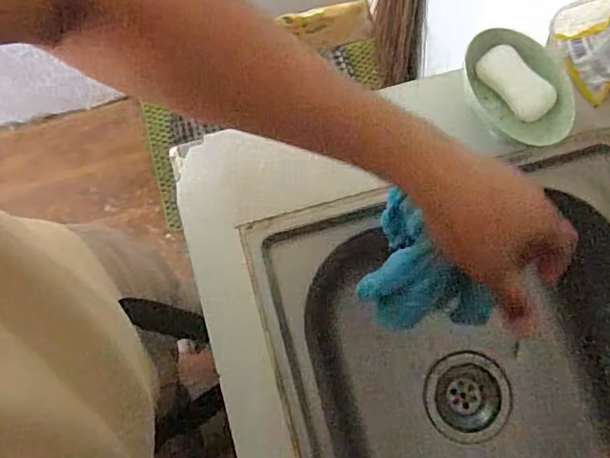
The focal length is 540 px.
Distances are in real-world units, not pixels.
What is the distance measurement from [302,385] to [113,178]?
3.367ft

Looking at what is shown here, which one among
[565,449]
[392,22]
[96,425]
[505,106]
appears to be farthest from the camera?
[392,22]

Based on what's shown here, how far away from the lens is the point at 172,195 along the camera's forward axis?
1.366m

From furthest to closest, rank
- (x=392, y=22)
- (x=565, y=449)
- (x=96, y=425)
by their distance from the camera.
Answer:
(x=392, y=22)
(x=565, y=449)
(x=96, y=425)

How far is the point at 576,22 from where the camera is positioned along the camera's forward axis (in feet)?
1.700

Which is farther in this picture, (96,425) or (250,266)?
(250,266)

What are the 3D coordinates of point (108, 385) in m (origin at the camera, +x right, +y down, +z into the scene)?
(-0.109, 0.087, 0.312)

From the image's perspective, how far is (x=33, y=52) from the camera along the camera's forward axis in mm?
1135

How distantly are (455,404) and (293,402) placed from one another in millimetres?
262

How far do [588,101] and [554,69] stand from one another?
0.226ft

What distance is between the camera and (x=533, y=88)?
0.490 meters

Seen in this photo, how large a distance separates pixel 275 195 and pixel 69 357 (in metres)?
0.298

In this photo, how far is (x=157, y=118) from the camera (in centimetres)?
137.0

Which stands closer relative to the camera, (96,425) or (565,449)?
(96,425)

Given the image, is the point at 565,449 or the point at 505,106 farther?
the point at 565,449

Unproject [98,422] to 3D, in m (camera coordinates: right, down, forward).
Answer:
(-0.109, 0.102, 0.297)

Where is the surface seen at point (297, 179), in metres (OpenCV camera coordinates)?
(-0.007, -0.049, 0.542)

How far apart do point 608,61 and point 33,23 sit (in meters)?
0.486

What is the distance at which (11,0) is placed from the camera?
0.285 metres

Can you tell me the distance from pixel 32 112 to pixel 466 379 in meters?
1.205

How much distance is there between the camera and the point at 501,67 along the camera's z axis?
0.497 meters

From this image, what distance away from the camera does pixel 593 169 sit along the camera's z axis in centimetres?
53.0

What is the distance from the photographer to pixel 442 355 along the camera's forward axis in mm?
690
